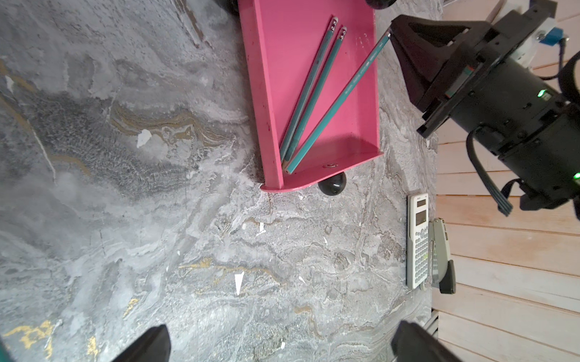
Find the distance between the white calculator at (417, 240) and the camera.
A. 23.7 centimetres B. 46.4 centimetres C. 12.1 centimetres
B. 46.4 centimetres
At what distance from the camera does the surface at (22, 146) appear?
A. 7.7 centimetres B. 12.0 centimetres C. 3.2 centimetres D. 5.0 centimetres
B. 12.0 centimetres
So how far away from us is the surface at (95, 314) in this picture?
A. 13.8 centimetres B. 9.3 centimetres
A. 13.8 centimetres
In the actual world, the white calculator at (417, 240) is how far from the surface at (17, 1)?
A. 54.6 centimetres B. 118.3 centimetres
A. 54.6 centimetres
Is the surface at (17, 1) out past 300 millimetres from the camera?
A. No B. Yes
A. No
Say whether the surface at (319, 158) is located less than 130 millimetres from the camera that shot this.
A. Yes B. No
B. No
